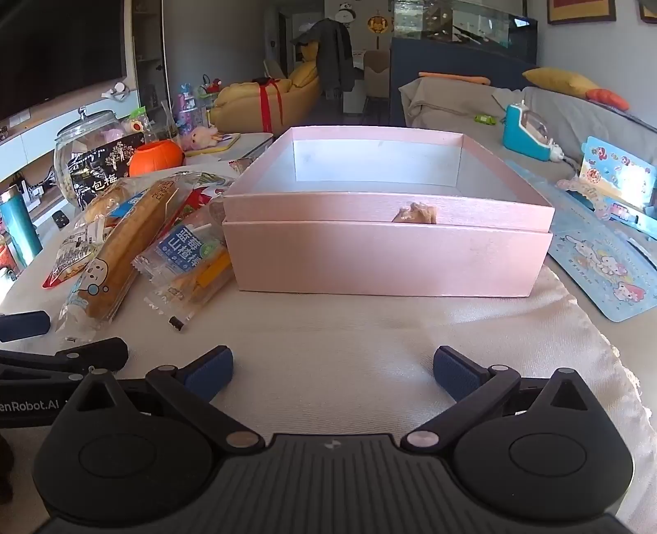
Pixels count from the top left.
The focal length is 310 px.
Along the optical axis, the point at <209, 68> lies beyond the point at <98, 246> by 267.7 centimeters.
Between the long bread stick pack at <123, 247> and the point at <537, 357>, the one closer to the camera is the point at <537, 357>.
The distance from the camera to the open pink box at <386, 255> is 17.2 centimeters.
As the crow flies, the open pink box at <386, 255> to the hawthorn snack pack at <189, 263> is 13.7 centimeters.
The camera sees the hawthorn snack pack at <189, 263> at a depth of 20.3 centimeters.
The estimated distance from the point at <140, 360> to the long bread stick pack at <123, 247> is 9.3 centimeters.
Seen from the camera, the point at <187, 122> lies at a depth of 269.6 centimeters.
